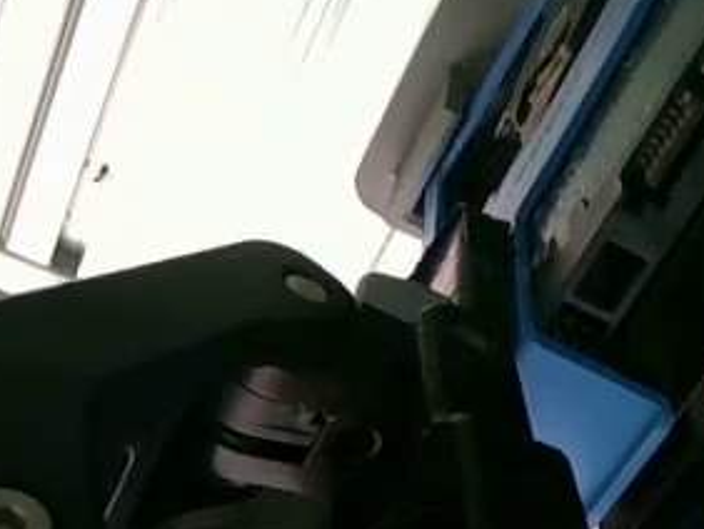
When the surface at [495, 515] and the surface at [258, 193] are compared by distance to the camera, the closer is the surface at [495, 515].
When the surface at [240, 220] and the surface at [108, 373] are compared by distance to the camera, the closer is the surface at [108, 373].
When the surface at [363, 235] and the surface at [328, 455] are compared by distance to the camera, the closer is the surface at [328, 455].
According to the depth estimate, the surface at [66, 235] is 0.311 m from the camera.
